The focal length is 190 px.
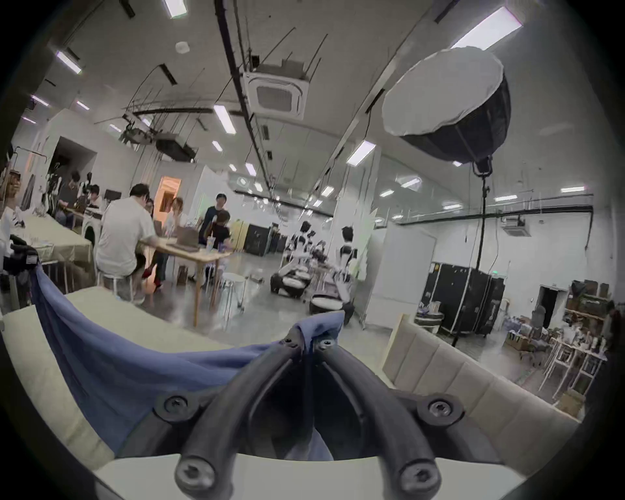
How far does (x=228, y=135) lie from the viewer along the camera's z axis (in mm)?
5750

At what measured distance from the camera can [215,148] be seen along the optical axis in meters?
6.54

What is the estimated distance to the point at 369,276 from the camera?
3187mm

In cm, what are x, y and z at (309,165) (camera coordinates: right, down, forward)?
(-13.4, -363.3, 738.6)

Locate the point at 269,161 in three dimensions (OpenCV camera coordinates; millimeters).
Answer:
(-1936, -3980, 7575)

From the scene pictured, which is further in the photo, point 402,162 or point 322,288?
point 402,162

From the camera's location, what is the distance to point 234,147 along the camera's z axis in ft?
21.18

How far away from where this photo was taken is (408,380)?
2.285 ft

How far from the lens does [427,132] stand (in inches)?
23.61

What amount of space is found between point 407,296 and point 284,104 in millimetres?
3825

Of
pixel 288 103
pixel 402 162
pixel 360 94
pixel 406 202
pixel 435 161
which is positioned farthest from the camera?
pixel 406 202

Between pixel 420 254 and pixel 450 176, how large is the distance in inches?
197.95

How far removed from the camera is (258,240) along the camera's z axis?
726.4 cm

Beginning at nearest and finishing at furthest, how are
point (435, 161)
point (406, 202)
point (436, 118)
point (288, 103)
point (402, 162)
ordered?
1. point (436, 118)
2. point (288, 103)
3. point (435, 161)
4. point (402, 162)
5. point (406, 202)

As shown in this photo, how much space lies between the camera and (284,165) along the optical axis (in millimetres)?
7631

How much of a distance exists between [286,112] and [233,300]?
3.27 meters

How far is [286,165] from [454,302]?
307.21 inches

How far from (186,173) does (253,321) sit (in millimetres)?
6487

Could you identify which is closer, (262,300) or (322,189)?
(262,300)

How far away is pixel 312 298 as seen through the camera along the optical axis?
2.94m

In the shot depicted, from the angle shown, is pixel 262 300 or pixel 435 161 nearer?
pixel 262 300

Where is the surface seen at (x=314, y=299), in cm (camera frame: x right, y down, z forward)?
(3.3, 77.9, 286.6)

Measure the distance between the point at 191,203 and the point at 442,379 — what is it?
24.067ft
